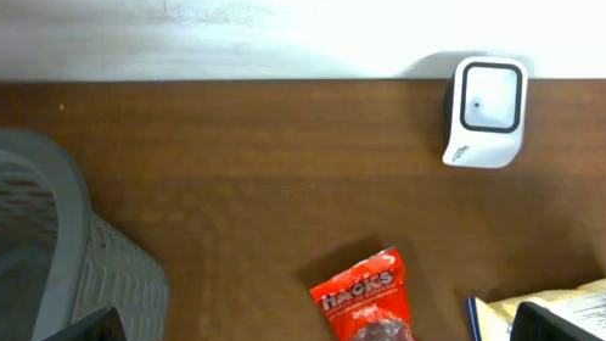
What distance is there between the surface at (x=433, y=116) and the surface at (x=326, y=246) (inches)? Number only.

9.7

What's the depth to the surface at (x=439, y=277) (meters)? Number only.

0.488

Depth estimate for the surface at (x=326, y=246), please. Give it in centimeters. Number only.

51.0

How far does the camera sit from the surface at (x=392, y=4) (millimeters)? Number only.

463

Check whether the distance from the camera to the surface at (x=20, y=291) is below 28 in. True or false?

True

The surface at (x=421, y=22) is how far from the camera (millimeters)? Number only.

488

